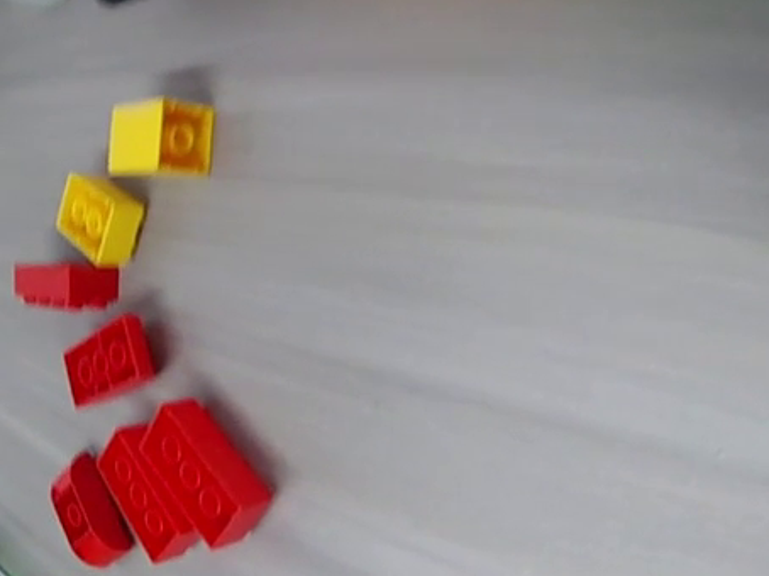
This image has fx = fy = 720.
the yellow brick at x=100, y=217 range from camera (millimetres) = 349
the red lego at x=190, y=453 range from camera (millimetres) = 308
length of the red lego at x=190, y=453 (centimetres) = 6.7
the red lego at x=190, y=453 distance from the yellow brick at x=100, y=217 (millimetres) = 126
